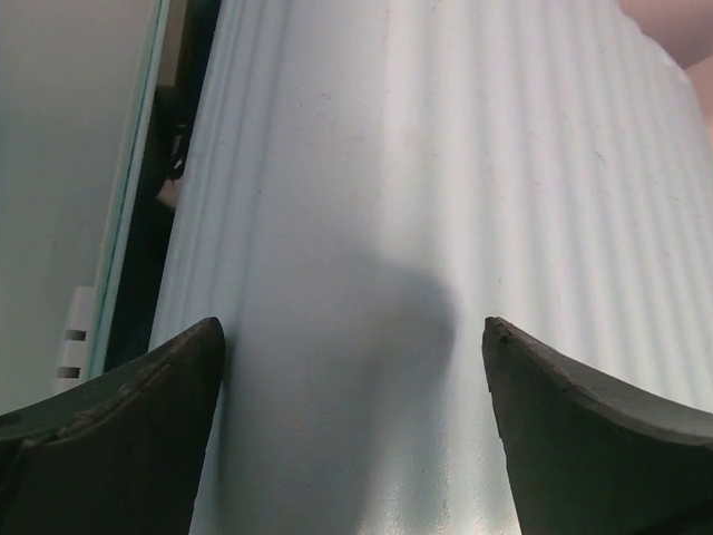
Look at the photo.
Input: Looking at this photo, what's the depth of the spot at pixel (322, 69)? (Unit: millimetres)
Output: 170
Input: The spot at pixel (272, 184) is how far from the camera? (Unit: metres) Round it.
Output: 0.15
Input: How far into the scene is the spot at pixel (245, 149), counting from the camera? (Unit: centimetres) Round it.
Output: 16
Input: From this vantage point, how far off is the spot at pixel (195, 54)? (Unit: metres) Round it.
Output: 0.28
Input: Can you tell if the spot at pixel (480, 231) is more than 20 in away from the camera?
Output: Nope
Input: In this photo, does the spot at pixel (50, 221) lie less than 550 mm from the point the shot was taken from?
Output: Yep
